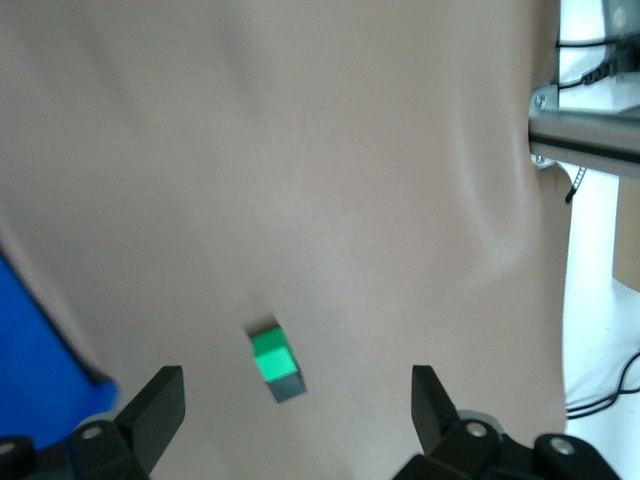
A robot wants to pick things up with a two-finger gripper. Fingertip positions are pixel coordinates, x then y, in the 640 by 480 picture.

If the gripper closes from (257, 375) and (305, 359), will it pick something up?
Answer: Yes

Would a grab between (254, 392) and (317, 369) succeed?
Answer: Yes

